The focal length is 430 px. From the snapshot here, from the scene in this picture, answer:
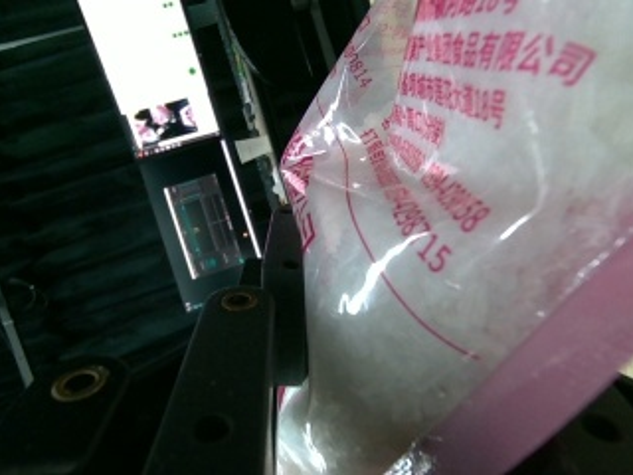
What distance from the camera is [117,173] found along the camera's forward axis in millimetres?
2244

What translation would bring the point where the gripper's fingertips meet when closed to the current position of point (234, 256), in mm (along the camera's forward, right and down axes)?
(1737, -362, 79)

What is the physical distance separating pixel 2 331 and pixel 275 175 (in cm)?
196.0

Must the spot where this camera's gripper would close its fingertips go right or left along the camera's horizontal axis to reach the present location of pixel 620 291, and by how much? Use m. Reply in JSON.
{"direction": "right", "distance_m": 0.025}

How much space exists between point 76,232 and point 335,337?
253.4 cm

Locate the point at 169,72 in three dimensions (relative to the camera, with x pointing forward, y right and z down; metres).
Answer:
(1.613, -0.553, -0.621)

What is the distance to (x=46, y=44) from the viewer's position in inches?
85.26

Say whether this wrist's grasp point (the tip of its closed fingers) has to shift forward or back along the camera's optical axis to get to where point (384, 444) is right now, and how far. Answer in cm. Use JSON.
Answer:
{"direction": "back", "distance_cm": 3.7}

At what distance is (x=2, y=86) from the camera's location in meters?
2.174

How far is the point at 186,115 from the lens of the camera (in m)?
1.659

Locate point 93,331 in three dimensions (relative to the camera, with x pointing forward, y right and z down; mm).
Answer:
(2350, -1218, 515)

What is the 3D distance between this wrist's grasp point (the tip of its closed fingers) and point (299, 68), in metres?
1.085

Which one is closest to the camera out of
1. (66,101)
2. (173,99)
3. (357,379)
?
(357,379)

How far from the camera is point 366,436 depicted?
0.077m

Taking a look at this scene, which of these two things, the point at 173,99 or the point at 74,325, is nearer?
the point at 173,99

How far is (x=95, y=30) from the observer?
5.096ft

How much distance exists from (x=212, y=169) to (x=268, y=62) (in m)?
0.741

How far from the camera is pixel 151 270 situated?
7.658ft

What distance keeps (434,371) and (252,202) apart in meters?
1.731

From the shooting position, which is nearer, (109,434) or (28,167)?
(109,434)

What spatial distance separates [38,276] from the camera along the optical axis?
7.501ft

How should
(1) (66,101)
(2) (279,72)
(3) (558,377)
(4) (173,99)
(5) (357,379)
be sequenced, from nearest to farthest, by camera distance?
(3) (558,377), (5) (357,379), (2) (279,72), (4) (173,99), (1) (66,101)

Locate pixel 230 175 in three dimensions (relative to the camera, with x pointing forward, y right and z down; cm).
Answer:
(174.6, -34.8, -25.2)

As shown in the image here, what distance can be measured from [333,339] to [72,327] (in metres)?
2.659

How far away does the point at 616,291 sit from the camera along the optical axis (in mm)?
50

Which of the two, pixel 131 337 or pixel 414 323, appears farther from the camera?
pixel 131 337

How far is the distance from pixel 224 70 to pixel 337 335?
1883 millimetres
